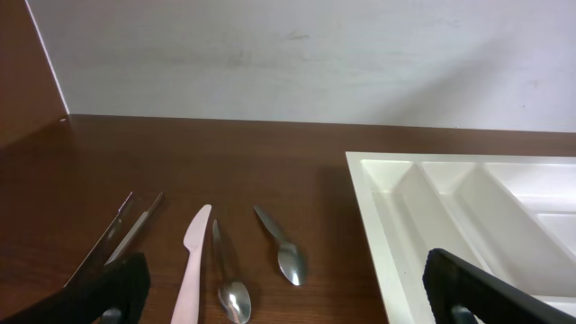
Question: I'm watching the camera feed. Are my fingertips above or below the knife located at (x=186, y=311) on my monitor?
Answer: above

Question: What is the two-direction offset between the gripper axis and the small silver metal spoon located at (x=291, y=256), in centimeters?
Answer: 0.2 cm to the right, then 13.7 cm down

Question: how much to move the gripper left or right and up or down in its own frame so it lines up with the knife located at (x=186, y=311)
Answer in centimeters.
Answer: 8.9 cm to the left, then 15.7 cm down

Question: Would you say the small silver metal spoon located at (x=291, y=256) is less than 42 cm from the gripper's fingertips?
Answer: yes

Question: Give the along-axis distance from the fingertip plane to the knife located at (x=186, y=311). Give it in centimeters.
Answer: 10.0 cm

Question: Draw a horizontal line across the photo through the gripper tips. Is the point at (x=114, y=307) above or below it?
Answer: below

